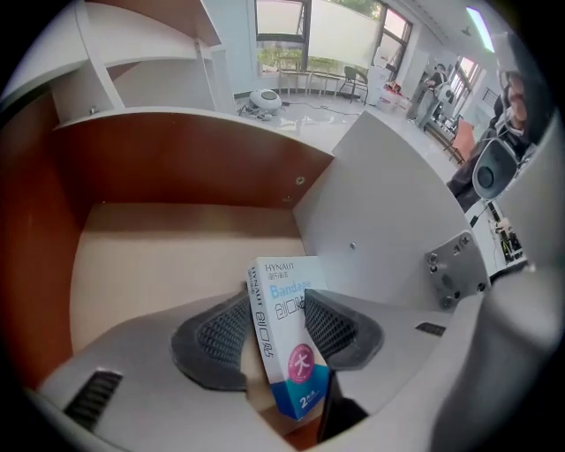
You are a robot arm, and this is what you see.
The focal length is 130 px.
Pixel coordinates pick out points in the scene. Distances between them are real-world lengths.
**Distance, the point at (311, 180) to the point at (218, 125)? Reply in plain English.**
From the point at (311, 180) to the point at (218, 125) it is 4.3 in.

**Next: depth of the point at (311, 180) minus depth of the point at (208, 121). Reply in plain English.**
Seen from the camera, the point at (311, 180) lies further off than the point at (208, 121) by about 3.1 in.

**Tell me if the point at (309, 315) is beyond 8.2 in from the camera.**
no

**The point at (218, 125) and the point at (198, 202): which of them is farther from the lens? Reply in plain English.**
Of the point at (218, 125) and the point at (198, 202), the one farther from the camera is the point at (198, 202).

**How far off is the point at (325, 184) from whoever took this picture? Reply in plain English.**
The point at (325, 184) has a depth from the camera of 5.5 in.

